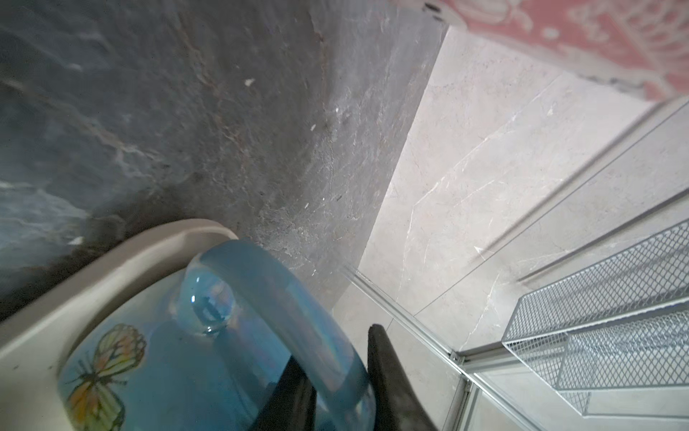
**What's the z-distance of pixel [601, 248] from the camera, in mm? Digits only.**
332

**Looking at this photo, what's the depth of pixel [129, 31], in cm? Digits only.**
6.4

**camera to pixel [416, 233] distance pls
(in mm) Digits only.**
549

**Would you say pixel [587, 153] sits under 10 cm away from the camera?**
Nope.

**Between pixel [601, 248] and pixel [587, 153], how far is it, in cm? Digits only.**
14.2

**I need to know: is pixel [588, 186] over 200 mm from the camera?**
Yep.

